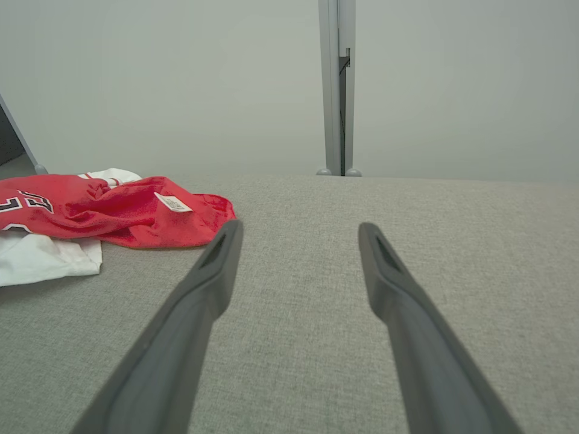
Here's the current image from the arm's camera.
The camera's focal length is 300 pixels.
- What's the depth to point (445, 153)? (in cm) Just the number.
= 61.6
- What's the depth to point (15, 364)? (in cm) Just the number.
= 20.5
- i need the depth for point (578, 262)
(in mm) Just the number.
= 222
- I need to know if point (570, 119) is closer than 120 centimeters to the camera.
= Yep
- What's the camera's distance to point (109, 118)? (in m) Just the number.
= 0.797
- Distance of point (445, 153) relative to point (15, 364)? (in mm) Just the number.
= 710
